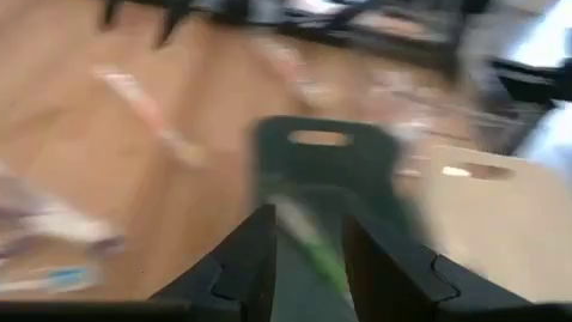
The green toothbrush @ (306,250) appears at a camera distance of 13 inches.
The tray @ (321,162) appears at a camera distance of 15 inches.
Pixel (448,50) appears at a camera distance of 25 inches.
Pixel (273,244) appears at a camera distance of 3 inches.
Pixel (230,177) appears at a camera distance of 15 inches.
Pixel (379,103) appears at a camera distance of 21 inches.
